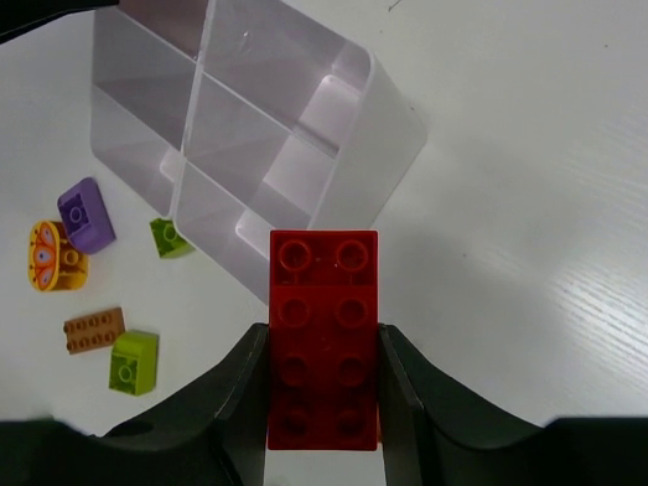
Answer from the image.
real distance the wider red lego at (324, 320) to the spot at (217, 129): 20.0 cm
closest to lens, the containers at (393, 115) or the wider red lego at (324, 320): the wider red lego
nearer to lens (the spot at (387, 464) / the spot at (128, 50)): the spot at (387, 464)
the spot at (326, 248)-to-spot at (156, 299) depth gap: 27.6 cm
the spot at (62, 310) depth: 46.1 cm
the spot at (76, 321) depth: 44.2 cm
